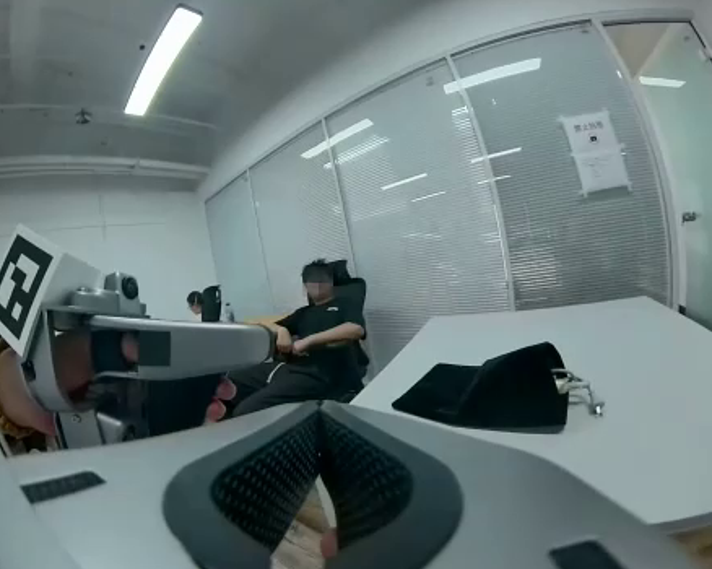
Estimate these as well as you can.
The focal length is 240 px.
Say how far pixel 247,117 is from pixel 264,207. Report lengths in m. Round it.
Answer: 1.1 meters
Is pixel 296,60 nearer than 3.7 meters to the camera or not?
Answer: Yes.
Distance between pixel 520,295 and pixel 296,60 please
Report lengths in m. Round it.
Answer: Somewhere around 2.8 meters.
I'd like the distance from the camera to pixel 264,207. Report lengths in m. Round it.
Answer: It's 2.4 meters away.
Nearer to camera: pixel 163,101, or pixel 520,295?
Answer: Closer: pixel 520,295
